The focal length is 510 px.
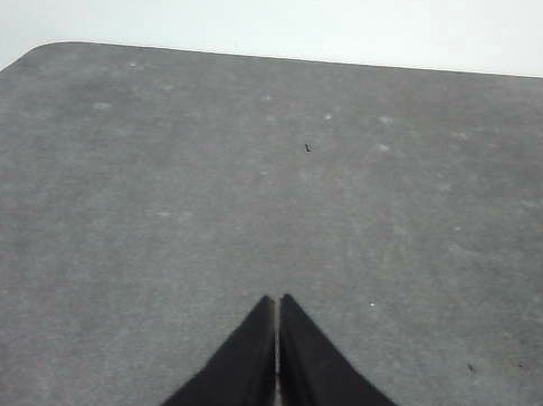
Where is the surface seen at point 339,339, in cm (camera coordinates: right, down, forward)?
(3.7, 7.6, 28.3)

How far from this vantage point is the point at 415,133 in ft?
1.742

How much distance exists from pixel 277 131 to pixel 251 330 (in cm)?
41.6

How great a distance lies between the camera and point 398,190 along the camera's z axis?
42.8 centimetres

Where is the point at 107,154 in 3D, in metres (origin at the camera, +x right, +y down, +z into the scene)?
(-0.141, -0.042, 0.440)

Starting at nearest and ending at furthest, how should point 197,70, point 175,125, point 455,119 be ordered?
point 175,125
point 455,119
point 197,70

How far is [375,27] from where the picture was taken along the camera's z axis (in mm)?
688

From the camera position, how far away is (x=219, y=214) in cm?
37.7

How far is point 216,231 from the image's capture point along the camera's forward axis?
35.9cm

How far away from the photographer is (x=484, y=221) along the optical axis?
1.304ft

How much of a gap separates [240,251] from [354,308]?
0.085 metres

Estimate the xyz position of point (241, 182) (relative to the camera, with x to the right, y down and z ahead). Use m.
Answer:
(-0.025, -0.017, 0.419)

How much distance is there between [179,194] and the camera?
1.297 ft

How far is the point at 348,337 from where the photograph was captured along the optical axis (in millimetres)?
285

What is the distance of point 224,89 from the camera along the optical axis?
0.592 m

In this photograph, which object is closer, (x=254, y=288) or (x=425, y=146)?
(x=254, y=288)

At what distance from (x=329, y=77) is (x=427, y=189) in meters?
0.280

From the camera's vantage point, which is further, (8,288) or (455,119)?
(455,119)

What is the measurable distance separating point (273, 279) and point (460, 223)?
0.540ft

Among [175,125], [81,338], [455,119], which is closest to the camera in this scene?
[81,338]

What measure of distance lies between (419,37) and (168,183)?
0.462m

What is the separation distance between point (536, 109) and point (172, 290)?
0.520 m

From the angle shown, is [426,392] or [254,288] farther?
[254,288]
